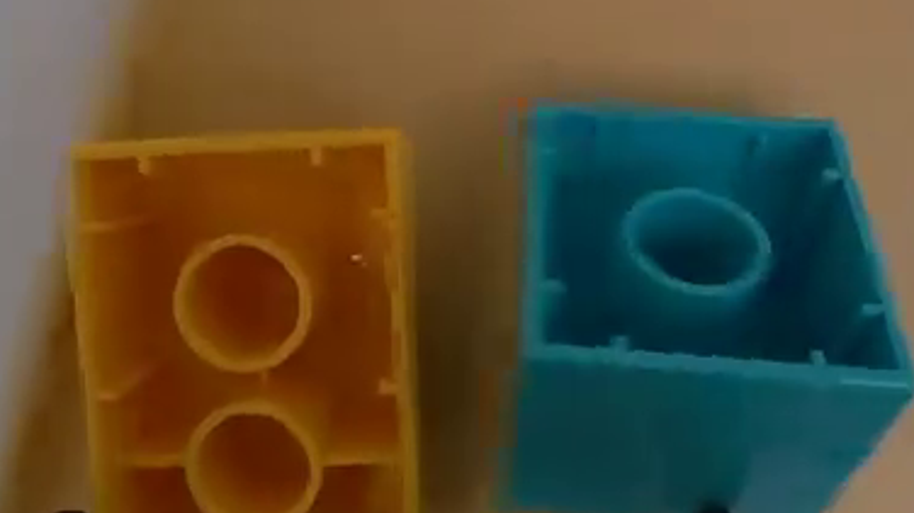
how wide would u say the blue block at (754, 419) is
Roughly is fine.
3cm
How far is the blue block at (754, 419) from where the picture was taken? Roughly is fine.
8cm
